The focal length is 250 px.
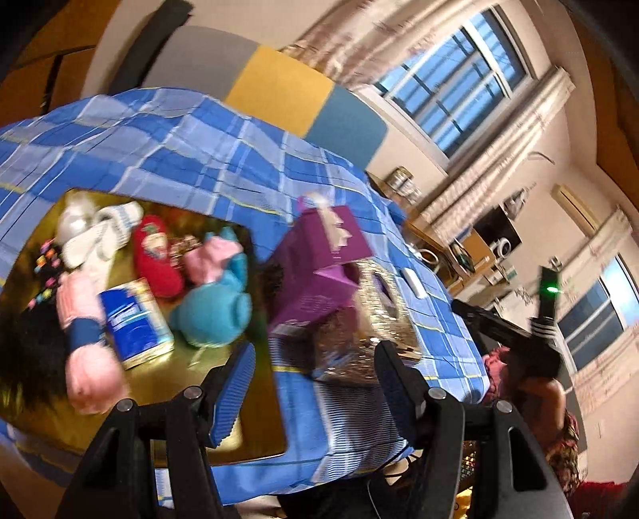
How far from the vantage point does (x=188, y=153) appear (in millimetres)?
452

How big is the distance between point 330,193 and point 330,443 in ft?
2.248

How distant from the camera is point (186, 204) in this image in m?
0.351

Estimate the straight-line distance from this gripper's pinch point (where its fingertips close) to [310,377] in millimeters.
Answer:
173

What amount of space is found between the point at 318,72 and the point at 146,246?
3.530 ft

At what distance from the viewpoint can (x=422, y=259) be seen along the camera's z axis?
4.640 feet

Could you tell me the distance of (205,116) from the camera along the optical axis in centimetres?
52.9

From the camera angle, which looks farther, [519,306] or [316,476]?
[519,306]

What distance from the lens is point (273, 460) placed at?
0.190 meters

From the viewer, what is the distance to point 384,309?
0.925 ft

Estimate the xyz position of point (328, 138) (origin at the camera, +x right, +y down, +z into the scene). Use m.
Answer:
(0.067, -0.631, 0.973)

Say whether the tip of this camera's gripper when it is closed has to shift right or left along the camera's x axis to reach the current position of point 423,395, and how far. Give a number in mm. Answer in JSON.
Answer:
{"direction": "right", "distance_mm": 39}

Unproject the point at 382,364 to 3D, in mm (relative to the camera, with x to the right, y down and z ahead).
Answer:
(30, 38, 102)

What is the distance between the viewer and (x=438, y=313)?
0.703 m

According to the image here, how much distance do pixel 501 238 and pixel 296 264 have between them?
270.4 centimetres

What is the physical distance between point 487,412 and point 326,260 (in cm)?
18.3

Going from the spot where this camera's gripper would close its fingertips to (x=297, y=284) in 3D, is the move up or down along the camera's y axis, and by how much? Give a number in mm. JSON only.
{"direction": "up", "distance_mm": 29}

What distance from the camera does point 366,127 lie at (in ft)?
3.290

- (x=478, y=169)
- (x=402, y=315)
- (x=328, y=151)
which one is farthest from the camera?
(x=478, y=169)

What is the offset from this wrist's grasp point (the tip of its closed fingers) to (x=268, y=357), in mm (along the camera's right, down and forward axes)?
(-41, 37, 83)

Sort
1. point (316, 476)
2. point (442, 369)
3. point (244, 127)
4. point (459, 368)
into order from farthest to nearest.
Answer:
point (244, 127) > point (459, 368) > point (442, 369) > point (316, 476)

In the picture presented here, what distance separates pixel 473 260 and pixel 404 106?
1.558m

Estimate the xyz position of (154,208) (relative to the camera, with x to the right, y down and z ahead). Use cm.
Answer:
(-20.0, -8.9, 25.2)

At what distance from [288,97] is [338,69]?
36.0 cm

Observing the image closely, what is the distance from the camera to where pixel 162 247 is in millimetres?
229

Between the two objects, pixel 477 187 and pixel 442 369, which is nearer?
pixel 442 369

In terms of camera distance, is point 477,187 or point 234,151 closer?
point 234,151
